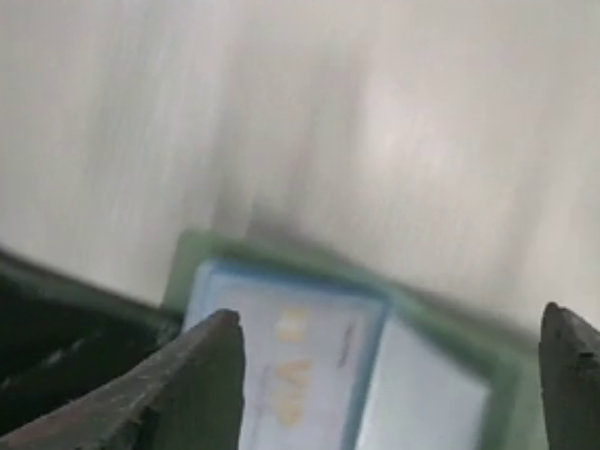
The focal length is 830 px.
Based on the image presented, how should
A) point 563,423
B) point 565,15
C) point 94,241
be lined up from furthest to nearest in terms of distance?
1. point 94,241
2. point 565,15
3. point 563,423

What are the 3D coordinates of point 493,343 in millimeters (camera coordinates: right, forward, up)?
(68, 284, -41)

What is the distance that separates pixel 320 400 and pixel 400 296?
0.158 ft

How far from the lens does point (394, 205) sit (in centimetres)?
30.6

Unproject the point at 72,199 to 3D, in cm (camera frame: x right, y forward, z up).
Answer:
(-10.4, 40.0, 1.2)

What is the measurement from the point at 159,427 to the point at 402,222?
0.700 ft

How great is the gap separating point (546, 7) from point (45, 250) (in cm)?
26.3

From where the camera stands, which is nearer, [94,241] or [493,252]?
[493,252]

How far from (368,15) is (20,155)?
0.654 ft

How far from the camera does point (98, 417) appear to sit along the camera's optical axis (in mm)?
98

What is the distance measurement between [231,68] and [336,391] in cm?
13.7

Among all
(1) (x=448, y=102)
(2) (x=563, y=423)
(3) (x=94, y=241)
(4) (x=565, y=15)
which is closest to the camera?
(2) (x=563, y=423)

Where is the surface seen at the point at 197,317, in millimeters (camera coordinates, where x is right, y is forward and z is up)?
(-35, 302, -33)

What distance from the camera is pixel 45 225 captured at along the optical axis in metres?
0.41

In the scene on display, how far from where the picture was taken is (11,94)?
0.42 meters

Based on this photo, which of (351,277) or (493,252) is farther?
(351,277)

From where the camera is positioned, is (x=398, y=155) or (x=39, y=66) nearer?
(x=398, y=155)

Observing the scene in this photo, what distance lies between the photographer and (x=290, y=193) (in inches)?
13.05

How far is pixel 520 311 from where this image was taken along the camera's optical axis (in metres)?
0.28

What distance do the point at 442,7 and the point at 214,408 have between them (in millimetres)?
202

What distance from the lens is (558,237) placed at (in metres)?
0.27

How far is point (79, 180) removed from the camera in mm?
397

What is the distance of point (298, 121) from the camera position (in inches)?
12.86
